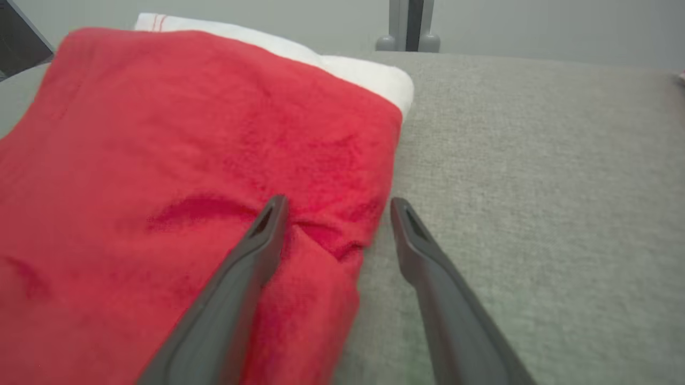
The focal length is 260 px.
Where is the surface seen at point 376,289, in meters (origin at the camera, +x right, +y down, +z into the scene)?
(0.013, 0.029, 0.098)

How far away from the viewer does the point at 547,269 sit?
9.6 cm

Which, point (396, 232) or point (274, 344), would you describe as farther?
point (396, 232)

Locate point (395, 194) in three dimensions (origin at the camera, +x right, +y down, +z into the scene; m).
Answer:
(0.025, -0.008, 0.125)

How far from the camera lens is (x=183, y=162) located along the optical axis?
0.335ft

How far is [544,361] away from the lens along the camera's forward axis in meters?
0.08

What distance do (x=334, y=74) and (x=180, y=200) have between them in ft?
0.29

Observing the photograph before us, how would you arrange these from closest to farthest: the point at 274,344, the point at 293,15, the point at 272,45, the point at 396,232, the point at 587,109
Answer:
the point at 274,344, the point at 396,232, the point at 272,45, the point at 587,109, the point at 293,15

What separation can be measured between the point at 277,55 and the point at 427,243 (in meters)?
0.11

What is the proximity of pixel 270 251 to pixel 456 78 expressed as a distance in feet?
0.61

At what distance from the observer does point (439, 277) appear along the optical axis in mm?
74

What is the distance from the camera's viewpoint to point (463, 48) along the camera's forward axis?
510mm

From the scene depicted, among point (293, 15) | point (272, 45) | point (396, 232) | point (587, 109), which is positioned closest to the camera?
point (396, 232)

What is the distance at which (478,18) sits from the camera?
1.529 feet

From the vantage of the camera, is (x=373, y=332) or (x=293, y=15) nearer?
(x=373, y=332)

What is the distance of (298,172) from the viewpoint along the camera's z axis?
0.358 feet

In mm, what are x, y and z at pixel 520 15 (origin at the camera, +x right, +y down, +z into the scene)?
(313, -345, 443)

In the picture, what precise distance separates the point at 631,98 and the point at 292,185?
8.76 inches

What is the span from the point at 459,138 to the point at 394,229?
7.9 cm

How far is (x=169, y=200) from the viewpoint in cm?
9.7

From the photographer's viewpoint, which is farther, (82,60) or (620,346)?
(82,60)

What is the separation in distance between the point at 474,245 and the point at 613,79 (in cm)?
19.1

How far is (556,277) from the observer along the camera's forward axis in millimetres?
94
